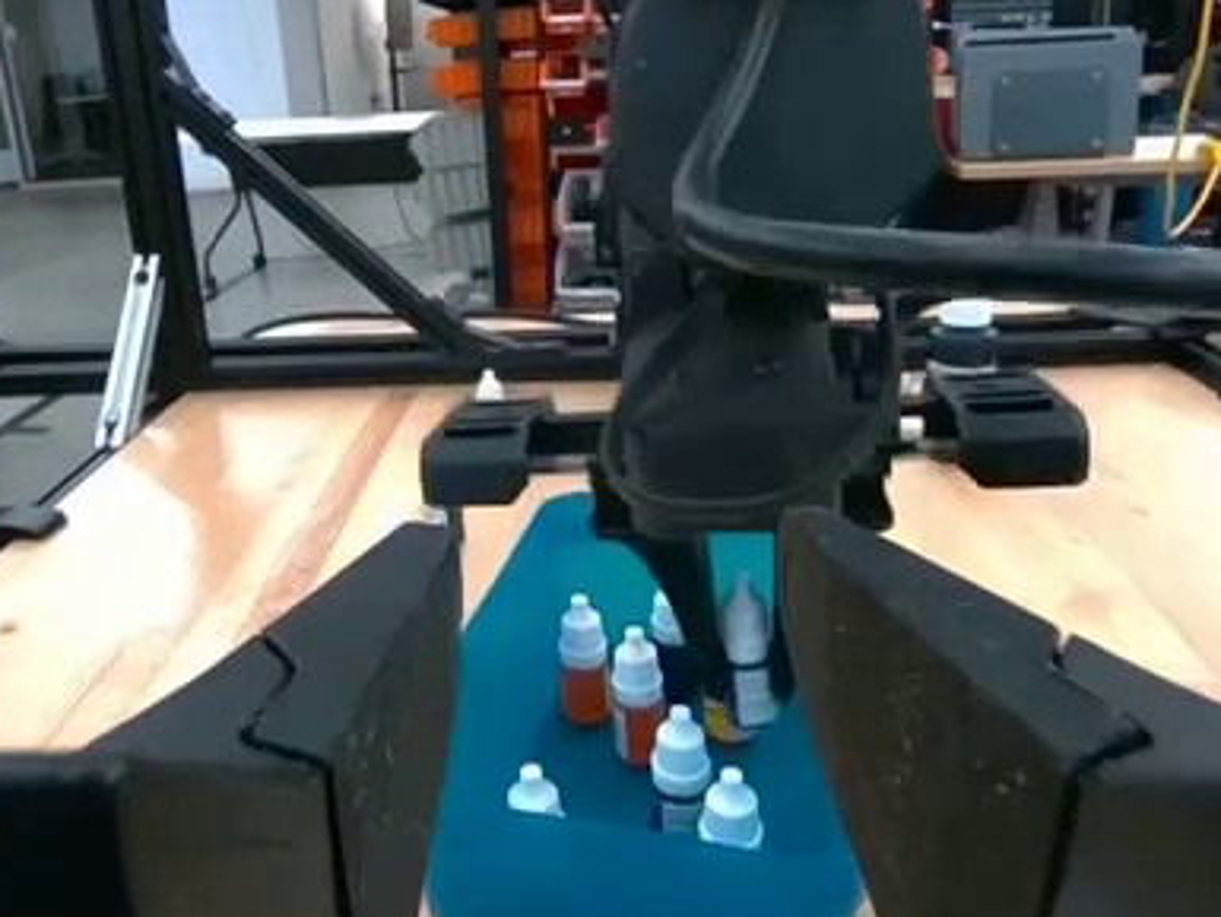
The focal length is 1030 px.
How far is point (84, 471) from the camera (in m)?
0.685
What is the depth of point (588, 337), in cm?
84.9
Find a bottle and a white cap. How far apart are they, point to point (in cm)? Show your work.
Bottle: pixel (588, 652), depth ≈ 38.0 cm
White cap: pixel (727, 826), depth ≈ 28.8 cm
Offset across the image ≈ 4.2 cm
Depth offset = 38.0 − 28.8 = 9.2 cm
Distance = √(offset across the image² + depth offset²) = √(4.2² + 9.2²) = 10.1 cm
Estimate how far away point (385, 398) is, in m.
0.794
